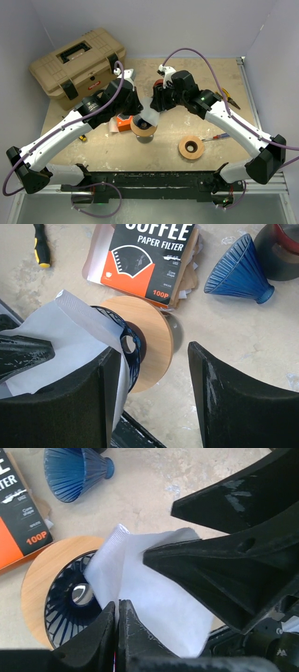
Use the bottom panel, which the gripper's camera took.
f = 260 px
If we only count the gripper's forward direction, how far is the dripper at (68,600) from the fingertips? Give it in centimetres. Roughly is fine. ~6cm.
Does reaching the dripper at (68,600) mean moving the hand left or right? Left.
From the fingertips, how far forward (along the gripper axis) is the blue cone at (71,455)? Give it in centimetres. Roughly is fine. ~28cm.
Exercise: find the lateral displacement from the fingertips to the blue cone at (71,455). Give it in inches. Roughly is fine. 3in to the left.
